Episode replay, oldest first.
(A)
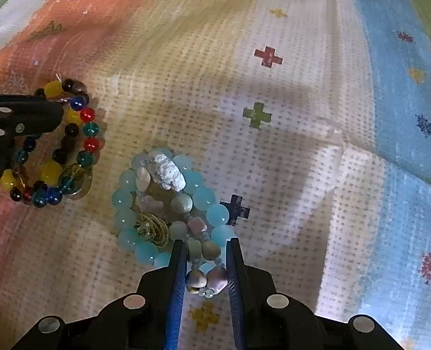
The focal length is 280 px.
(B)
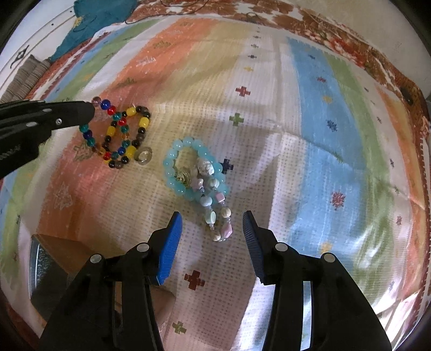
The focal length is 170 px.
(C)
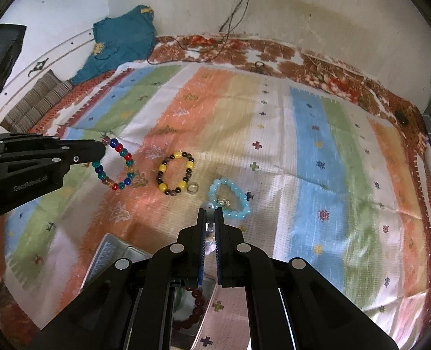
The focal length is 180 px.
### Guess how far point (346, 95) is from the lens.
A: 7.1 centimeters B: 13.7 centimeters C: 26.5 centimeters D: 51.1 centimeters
D

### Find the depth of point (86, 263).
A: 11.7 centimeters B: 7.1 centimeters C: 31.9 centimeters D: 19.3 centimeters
D

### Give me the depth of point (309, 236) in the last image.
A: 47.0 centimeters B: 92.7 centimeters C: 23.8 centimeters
C

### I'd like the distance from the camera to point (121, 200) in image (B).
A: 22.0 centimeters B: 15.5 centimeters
B

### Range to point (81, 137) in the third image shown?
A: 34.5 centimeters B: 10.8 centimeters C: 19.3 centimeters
A

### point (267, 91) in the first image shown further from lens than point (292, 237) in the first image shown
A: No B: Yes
B

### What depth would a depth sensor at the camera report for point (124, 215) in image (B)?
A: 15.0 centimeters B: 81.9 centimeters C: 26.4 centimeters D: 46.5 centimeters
A

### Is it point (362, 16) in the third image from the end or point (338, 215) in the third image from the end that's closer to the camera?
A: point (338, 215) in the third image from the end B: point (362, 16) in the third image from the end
A

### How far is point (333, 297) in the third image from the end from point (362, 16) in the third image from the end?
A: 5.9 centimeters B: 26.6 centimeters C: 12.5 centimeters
B

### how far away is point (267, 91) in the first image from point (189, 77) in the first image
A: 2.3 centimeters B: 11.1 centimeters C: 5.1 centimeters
C

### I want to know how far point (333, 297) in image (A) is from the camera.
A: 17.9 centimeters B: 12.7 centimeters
B

